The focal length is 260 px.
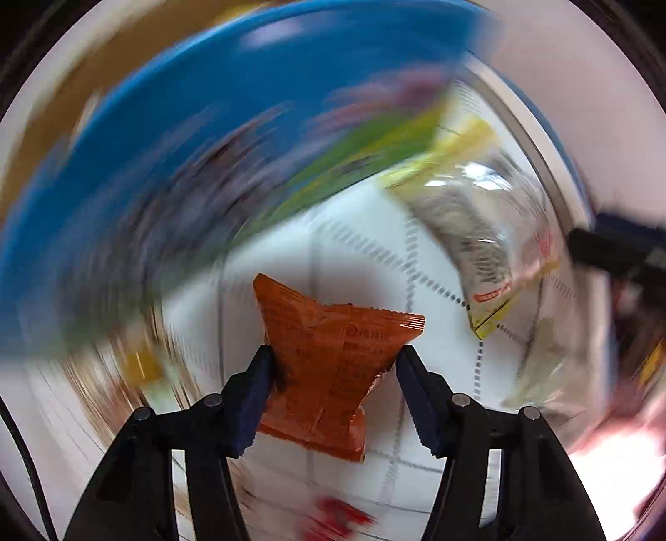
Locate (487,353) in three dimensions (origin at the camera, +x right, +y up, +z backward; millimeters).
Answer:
(101, -47, -143)

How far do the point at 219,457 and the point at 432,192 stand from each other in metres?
0.165

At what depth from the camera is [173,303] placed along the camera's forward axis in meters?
0.148

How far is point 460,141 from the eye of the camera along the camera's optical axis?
145 mm

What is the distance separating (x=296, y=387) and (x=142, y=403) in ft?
0.524

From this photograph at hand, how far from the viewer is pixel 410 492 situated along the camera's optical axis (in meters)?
0.140

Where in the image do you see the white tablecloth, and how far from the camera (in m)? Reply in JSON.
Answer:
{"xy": [358, 246], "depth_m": 0.147}

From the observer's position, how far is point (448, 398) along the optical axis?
0.077 metres

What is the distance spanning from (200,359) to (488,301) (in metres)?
0.190

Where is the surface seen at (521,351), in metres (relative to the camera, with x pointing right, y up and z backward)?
(0.136, -0.050, -0.144)

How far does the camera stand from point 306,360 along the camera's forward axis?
10.7 centimetres

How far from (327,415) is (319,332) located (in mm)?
42

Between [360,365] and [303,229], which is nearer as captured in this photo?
[360,365]

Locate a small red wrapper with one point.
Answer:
(337, 516)

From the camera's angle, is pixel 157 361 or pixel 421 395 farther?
pixel 157 361

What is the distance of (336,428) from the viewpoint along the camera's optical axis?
11.0cm

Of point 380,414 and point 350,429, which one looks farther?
point 380,414

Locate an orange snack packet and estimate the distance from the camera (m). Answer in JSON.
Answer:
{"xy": [328, 354], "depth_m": 0.105}

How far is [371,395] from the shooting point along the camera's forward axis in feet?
0.460

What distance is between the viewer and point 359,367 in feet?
0.345
